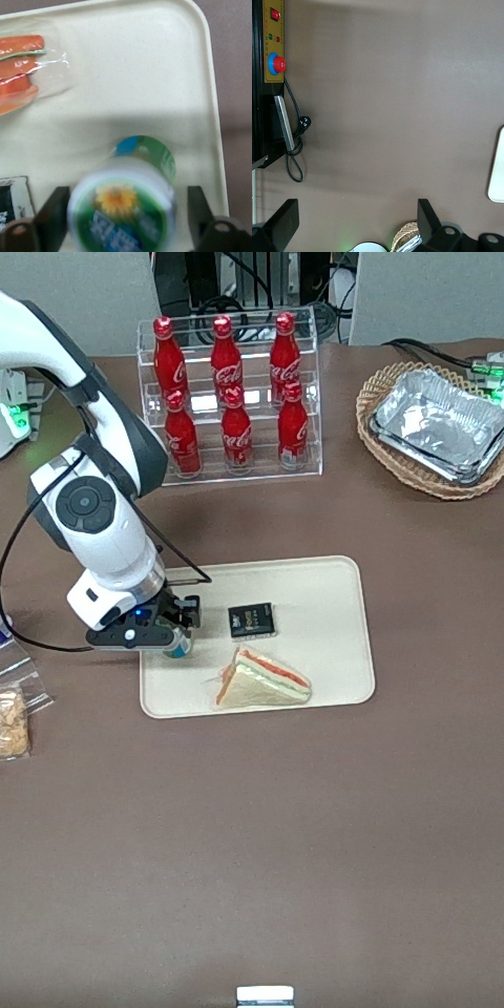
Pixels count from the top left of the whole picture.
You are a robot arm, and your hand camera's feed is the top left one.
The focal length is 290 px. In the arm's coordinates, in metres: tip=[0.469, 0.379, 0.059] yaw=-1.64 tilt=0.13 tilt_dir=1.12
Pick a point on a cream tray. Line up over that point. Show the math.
Cream tray: at (132, 60)
Where the gripper would land: (131, 195)
Gap right in the picture: about -0.009 m
Gap up in the picture: about 0.076 m
Picture right, in the arm's axes = (cos(yaw), sin(yaw)) = (cos(-1.64), sin(-1.64)) = (-0.069, -0.998)
Picture up, in the arm's axes = (-sin(yaw), cos(yaw)) = (0.998, -0.069)
Move = gap right * picture right + gap up * picture up = -0.009 * (-0.069, -0.998) + 0.076 * (0.998, -0.069) = (0.076, 0.004) m
Target = tip + move = (0.469, 0.379) + (0.076, 0.004) = (0.545, 0.383) m
Distance to move = sqrt(0.076^2 + 0.004^2) = 0.076 m
Lined up to begin with (within 0.02 m)? 0.076 >= 0.02, so no
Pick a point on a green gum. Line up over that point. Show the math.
Green gum: at (122, 224)
Where the gripper would land: (131, 195)
Gap right in the picture: about -0.001 m
Gap up in the picture: about -0.006 m
Picture right, in the arm's axes = (cos(yaw), sin(yaw)) = (cos(-1.64), sin(-1.64)) = (-0.069, -0.998)
Picture up, in the arm's axes = (-sin(yaw), cos(yaw)) = (0.998, -0.069)
Move = gap right * picture right + gap up * picture up = -0.001 * (-0.069, -0.998) + (-0.006) * (0.998, -0.069) = (-0.006, 0.001) m
Target = tip + move = (0.469, 0.379) + (-0.006, 0.001) = (0.463, 0.380) m
Distance to move = sqrt((-0.006)^2 + 0.001^2) = 0.006 m
Lined up to begin with (within 0.02 m)? 0.006 < 0.02, so yes
